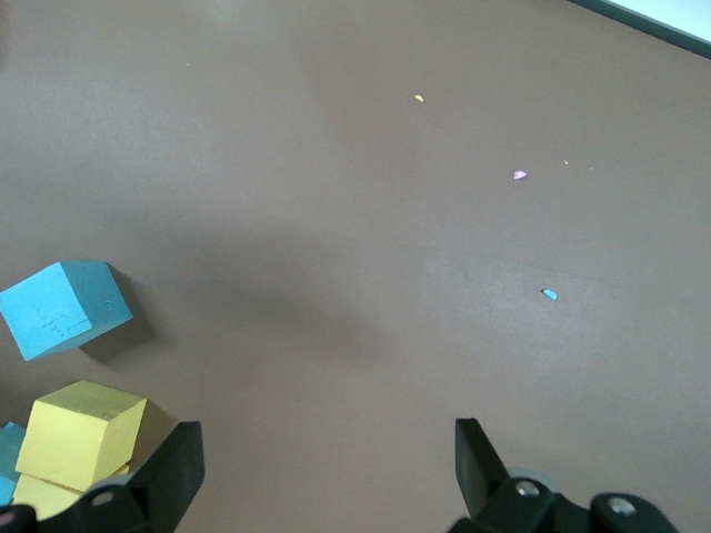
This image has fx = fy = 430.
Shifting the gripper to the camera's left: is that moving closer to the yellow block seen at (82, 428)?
yes
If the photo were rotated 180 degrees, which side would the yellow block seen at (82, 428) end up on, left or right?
right
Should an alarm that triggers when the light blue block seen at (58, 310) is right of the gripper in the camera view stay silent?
yes
